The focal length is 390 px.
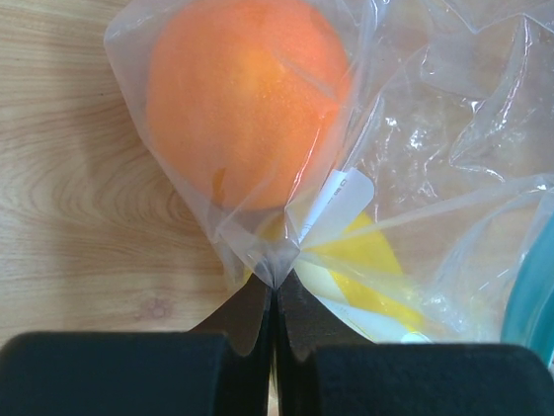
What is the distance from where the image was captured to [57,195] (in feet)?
0.48

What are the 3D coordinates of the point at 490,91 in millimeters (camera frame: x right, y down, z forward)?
(158, -86, 284)

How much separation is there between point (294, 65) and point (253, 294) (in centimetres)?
8.6

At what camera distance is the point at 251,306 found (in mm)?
93

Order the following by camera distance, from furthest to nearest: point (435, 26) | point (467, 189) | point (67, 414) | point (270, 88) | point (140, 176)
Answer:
point (467, 189)
point (435, 26)
point (140, 176)
point (270, 88)
point (67, 414)

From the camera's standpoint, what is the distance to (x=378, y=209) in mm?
235

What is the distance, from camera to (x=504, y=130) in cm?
29.7

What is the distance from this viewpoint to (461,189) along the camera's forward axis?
276 millimetres

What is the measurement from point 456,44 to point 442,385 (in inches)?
11.10

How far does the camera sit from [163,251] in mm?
171

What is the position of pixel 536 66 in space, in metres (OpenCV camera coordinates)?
(0.210, -0.114, 0.309)

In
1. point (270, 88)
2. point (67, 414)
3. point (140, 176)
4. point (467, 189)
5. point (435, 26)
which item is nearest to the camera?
point (67, 414)

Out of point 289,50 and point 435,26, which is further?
point 435,26

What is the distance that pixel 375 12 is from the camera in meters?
0.22

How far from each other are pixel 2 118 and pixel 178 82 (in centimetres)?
6.5

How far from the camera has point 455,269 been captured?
0.28 m

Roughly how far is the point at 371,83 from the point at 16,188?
0.605 ft

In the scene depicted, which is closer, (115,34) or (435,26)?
(115,34)

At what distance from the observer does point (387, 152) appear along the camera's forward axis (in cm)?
23.3

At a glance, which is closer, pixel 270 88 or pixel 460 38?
pixel 270 88

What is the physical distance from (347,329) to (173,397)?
0.06 metres

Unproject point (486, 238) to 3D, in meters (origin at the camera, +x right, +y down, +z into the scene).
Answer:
(0.163, 0.024, 0.297)

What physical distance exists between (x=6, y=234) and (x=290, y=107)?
0.377 ft
